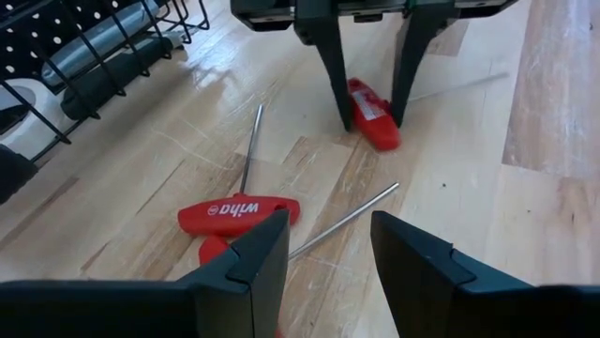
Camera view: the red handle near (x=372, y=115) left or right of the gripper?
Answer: I'd say right.
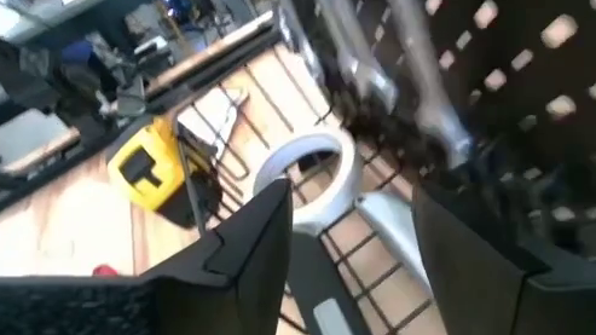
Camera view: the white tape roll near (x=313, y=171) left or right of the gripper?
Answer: I'd say left.
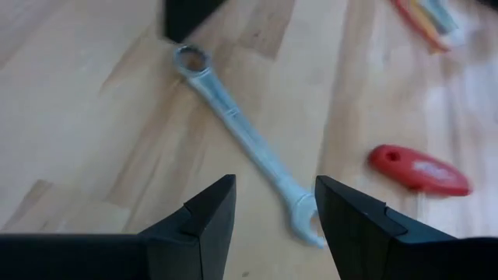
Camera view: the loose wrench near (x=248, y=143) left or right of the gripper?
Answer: I'd say left.
